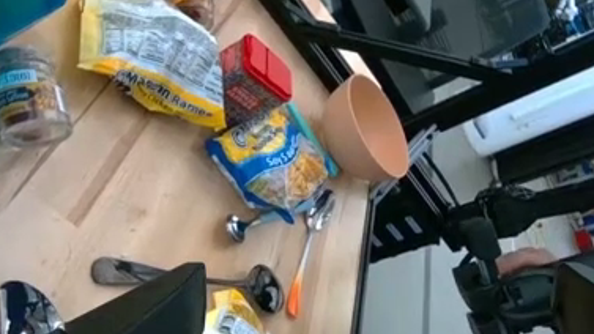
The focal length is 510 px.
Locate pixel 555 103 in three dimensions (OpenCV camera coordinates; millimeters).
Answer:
(1931, -478, 3698)

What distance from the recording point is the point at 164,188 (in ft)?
1.43

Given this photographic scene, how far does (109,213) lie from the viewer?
1.259 feet

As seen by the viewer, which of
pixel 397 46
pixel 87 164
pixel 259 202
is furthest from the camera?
pixel 397 46

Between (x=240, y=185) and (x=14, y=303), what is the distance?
234 millimetres

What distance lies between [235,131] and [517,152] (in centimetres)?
383.6

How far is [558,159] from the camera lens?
3.63 m

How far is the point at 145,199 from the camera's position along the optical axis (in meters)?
0.41

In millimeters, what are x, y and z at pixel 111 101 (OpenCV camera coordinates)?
(-149, -52, 426)

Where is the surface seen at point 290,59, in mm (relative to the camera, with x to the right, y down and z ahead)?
(-7, -146, 709)

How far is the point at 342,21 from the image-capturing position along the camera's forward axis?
1833 millimetres

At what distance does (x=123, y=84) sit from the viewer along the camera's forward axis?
42.0 cm

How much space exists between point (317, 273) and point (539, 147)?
371.7cm

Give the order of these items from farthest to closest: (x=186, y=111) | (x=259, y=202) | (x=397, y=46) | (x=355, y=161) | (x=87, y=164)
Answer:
(x=397, y=46), (x=355, y=161), (x=259, y=202), (x=186, y=111), (x=87, y=164)

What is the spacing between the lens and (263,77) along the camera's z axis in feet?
1.56

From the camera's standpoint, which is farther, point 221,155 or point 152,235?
point 221,155

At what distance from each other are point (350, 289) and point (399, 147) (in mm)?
223

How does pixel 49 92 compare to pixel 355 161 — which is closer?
pixel 49 92

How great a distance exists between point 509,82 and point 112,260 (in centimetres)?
57.8

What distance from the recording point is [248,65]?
46.4 cm

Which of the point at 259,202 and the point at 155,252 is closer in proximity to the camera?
the point at 155,252

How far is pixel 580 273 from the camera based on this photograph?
0.09 m

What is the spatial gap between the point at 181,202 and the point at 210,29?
19.4 centimetres
